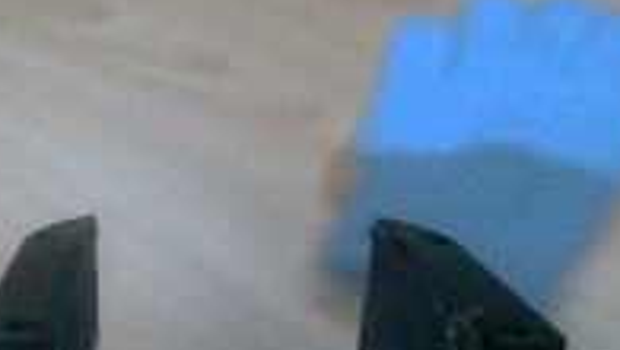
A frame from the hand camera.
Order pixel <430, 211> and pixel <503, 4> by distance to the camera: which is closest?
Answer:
pixel <430, 211>
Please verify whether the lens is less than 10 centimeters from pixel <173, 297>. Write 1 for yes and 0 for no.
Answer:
0
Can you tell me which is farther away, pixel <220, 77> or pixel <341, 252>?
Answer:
pixel <220, 77>
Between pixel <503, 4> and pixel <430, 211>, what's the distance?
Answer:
9.0 centimeters
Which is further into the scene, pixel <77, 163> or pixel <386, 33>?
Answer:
pixel <386, 33>
